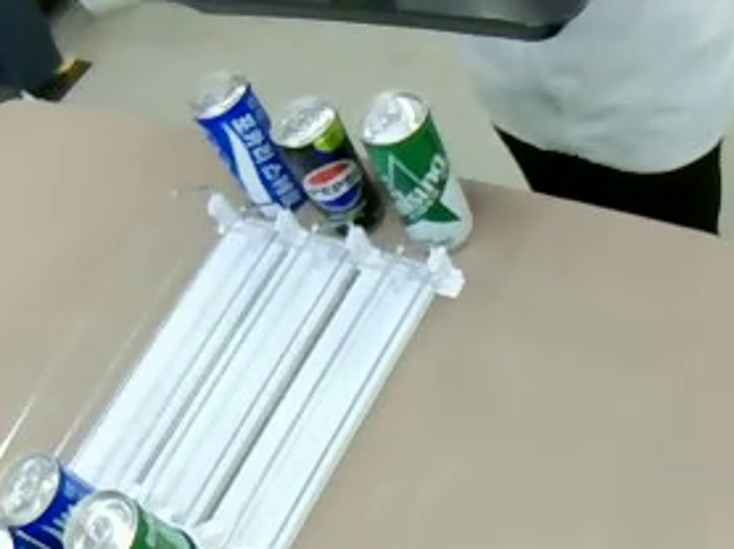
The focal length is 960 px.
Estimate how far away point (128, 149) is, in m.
0.930
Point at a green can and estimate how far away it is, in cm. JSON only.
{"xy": [400, 133], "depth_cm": 63.1}
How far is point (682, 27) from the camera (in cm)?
78.0
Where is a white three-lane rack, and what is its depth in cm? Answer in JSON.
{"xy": [231, 423], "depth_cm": 71.6}
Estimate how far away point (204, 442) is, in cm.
71.5
